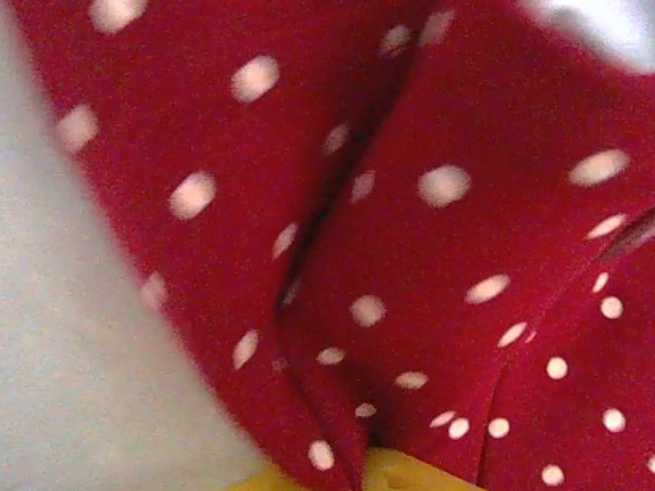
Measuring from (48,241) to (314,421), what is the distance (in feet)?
0.125

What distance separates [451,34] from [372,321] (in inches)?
1.34

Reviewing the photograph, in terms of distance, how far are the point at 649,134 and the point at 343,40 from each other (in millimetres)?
36

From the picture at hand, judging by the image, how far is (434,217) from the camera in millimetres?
68

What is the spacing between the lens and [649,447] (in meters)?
0.107

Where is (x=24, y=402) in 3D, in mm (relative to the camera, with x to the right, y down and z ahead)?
(-36, 19, 75)

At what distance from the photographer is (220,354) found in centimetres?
7.4

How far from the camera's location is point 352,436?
0.261ft

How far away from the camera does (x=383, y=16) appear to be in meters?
0.076

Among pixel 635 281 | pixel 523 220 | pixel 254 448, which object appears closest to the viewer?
pixel 523 220

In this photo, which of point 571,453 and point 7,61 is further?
point 571,453

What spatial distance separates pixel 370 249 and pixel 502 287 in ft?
0.052

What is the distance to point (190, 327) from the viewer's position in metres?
0.072

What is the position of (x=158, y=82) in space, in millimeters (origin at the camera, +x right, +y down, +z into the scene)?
(-18, -18, 68)

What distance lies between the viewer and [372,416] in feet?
0.281

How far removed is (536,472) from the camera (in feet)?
0.327

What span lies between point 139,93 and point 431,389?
50mm

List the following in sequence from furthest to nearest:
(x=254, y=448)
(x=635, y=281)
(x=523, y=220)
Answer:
(x=635, y=281), (x=254, y=448), (x=523, y=220)

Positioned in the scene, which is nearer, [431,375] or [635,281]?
[431,375]

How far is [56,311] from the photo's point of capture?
0.245 ft

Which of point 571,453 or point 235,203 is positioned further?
point 571,453

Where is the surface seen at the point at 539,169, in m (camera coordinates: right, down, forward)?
(0.021, -0.007, 0.061)
